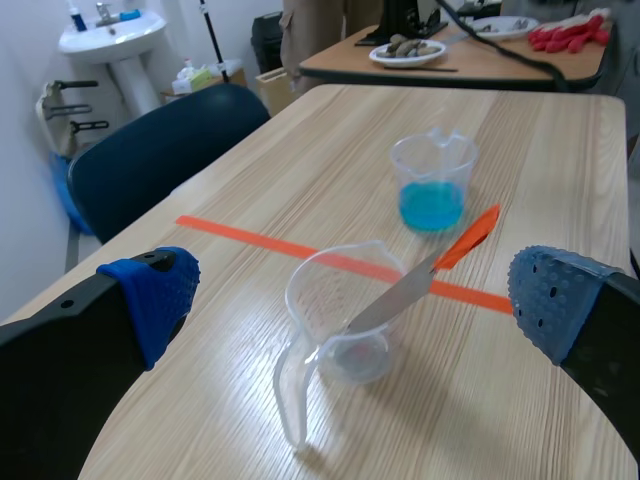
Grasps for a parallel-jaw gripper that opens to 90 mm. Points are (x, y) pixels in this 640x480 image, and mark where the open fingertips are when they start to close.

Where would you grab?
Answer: [[281, 303], [336, 379]]

